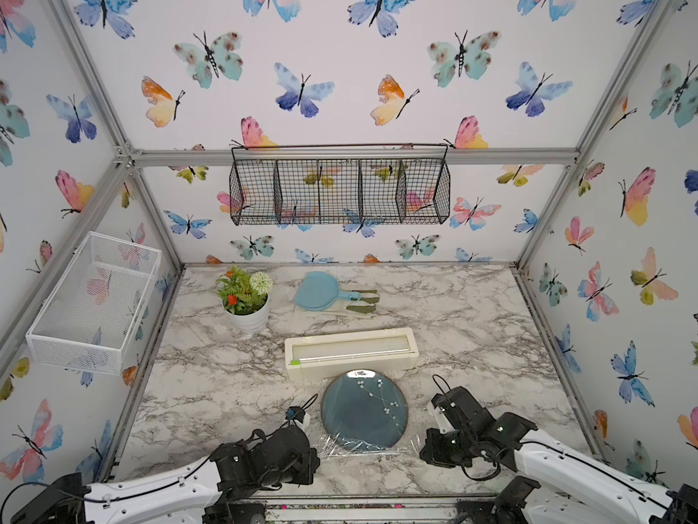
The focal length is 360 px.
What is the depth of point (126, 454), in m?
0.849
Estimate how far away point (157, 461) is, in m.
0.839
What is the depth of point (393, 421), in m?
0.883
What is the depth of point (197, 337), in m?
1.053
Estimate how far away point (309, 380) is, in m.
0.960
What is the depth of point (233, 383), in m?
0.961
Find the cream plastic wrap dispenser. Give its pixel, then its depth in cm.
(320, 355), 93.3 cm
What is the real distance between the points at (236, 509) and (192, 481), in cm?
28.4
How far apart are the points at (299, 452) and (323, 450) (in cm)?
22.1
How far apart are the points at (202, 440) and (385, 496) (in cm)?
44.3
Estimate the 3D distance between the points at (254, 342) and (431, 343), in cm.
50.7
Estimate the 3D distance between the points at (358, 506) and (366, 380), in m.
0.287
